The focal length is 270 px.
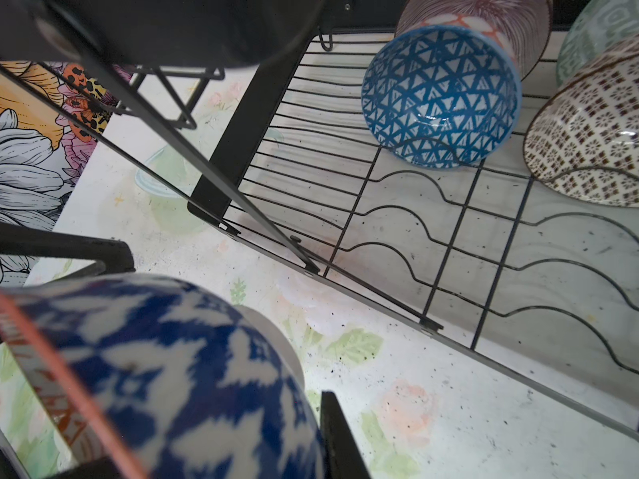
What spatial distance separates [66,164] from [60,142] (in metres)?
0.040

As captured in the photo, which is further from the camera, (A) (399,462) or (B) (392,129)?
(B) (392,129)

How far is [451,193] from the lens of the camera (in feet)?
0.864

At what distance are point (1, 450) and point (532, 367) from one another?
66.2cm

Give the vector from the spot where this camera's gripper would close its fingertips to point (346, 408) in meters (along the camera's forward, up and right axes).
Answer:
(0.141, -0.085, 0.030)

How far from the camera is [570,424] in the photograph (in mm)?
189

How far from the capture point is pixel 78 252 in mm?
116

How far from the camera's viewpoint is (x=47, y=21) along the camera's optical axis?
5.1cm

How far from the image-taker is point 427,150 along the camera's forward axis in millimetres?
270

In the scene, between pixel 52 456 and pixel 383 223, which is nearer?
pixel 383 223

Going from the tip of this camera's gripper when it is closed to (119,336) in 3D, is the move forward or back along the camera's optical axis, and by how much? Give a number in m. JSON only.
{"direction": "back", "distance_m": 0.047}

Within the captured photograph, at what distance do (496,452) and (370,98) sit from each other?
279mm

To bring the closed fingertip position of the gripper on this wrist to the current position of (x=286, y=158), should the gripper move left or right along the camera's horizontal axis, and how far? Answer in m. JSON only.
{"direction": "left", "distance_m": 0.036}

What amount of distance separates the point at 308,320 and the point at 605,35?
1.058 ft

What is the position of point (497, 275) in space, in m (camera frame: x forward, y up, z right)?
(0.227, -0.028, 0.144)

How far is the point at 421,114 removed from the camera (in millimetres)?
272

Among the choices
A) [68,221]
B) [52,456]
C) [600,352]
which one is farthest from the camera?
[68,221]

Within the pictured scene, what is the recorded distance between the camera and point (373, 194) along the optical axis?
0.287m

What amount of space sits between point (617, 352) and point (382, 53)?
25.4cm

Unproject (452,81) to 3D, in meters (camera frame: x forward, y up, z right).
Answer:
(0.246, 0.126, 0.113)

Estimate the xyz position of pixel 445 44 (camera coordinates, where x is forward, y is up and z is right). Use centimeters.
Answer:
(22.5, 14.2, 9.8)

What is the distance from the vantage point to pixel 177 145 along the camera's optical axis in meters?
0.085

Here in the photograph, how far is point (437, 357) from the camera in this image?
22.4 centimetres

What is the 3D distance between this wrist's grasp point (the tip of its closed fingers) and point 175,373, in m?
0.060

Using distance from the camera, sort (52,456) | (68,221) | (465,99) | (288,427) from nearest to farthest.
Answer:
1. (288,427)
2. (465,99)
3. (52,456)
4. (68,221)

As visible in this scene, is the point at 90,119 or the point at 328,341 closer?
the point at 328,341

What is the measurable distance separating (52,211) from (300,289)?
0.586 metres
